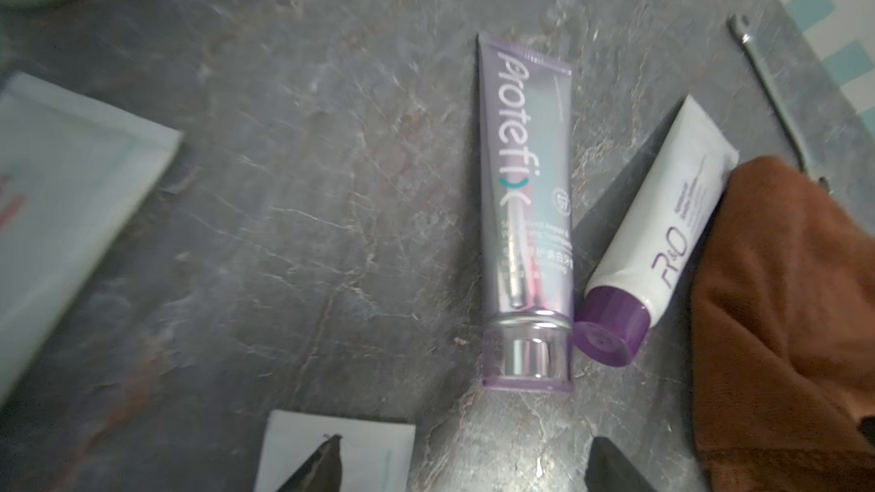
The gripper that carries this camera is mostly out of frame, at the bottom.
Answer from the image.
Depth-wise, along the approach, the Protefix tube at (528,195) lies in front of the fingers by 68 millimetres.
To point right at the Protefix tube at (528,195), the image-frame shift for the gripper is up.
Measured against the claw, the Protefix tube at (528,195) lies right.
